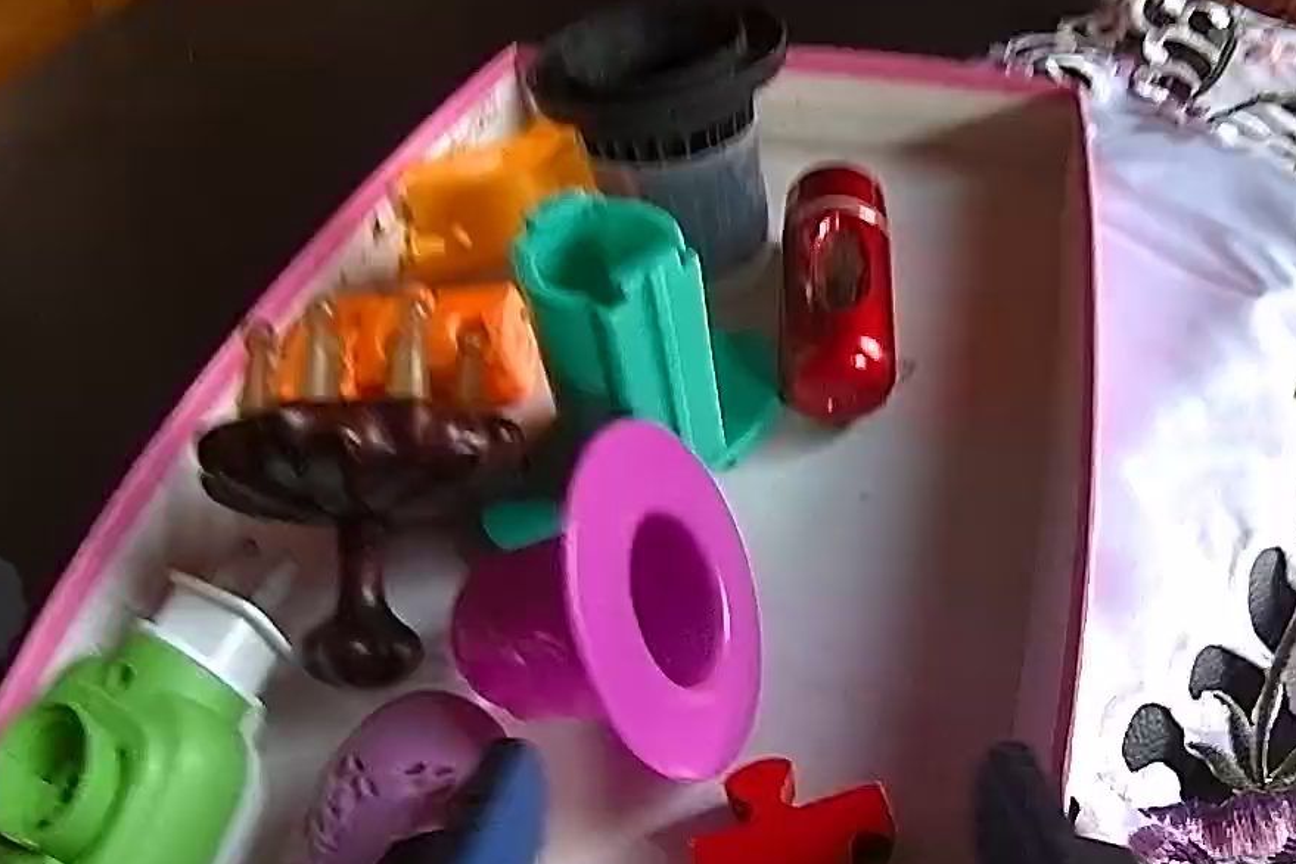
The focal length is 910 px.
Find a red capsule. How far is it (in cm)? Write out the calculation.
Location: (838, 292)
Edge pixels: (782, 295), (894, 295)
Apparent span = 894 - 782 = 112 px
Real span ≈ 2.4 cm
Distance = focal length × real span / apparent span = 910 × 2.4 / 112 = 19.5 cm
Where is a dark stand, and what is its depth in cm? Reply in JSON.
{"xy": [366, 462], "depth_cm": 13.6}
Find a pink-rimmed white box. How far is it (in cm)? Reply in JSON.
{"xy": [1074, 432], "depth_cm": 16.4}
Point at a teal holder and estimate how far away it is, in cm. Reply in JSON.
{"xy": [646, 329], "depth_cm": 14.9}
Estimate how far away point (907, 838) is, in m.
0.143
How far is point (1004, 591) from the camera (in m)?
0.168
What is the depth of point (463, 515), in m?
0.186
